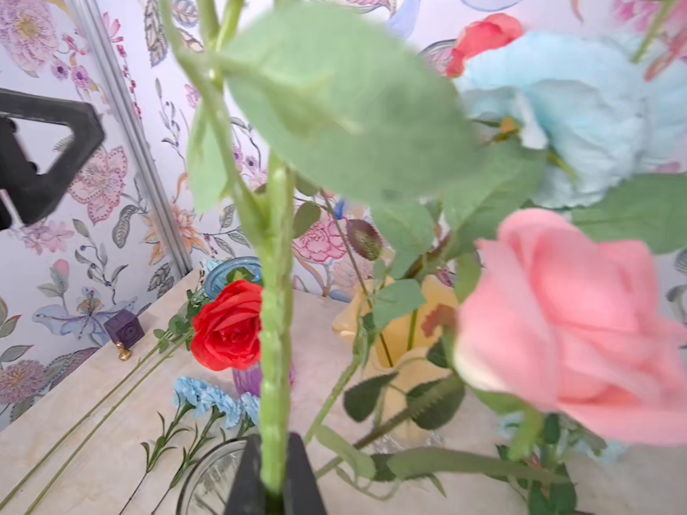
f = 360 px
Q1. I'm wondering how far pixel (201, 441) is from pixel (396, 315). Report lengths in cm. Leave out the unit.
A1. 48.6

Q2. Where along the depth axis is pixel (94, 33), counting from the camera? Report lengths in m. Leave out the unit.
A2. 0.671

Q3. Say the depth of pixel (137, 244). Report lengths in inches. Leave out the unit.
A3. 33.4

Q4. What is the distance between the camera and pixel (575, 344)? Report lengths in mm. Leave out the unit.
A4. 104

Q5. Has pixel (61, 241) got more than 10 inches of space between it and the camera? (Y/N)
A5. Y

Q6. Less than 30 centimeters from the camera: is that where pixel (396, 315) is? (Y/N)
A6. Y

